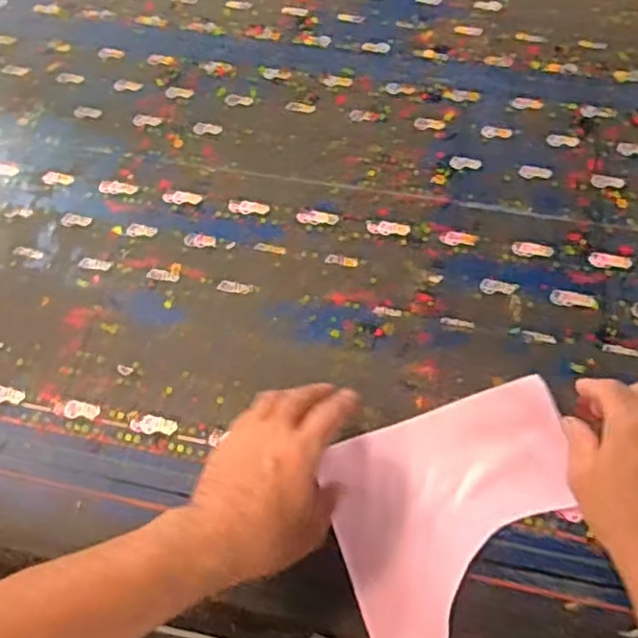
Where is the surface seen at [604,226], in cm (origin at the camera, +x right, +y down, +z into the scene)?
(30.1, -10.1, 71.3)

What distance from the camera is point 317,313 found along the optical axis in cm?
65.5

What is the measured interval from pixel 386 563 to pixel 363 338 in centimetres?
20.1

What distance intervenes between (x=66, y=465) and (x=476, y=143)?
1.848ft

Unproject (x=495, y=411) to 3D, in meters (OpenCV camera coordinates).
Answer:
(0.156, 0.081, 0.609)

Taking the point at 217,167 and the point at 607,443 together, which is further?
the point at 217,167

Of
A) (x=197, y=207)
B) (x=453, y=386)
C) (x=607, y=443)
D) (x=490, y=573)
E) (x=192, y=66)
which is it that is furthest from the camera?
(x=192, y=66)

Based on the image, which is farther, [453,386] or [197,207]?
[197,207]

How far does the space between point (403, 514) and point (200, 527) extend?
209mm

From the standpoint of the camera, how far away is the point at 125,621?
402 mm

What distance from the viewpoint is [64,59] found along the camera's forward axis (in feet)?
2.63

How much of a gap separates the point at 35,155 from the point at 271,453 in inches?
19.60

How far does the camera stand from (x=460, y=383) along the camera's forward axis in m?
0.63

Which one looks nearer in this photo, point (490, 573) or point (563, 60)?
point (490, 573)

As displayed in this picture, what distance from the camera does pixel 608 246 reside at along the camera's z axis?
2.307 ft

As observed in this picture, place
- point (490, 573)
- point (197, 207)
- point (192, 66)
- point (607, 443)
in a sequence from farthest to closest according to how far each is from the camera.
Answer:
point (192, 66)
point (197, 207)
point (490, 573)
point (607, 443)

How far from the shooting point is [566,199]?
28.57 inches

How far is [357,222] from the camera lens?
2.302 feet

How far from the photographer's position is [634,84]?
805 mm

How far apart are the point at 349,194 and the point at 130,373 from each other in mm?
306

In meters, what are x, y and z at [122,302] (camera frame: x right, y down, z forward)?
(-0.204, -0.017, 0.651)

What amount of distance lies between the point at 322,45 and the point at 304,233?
0.960 ft

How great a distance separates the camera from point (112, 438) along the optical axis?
598 millimetres
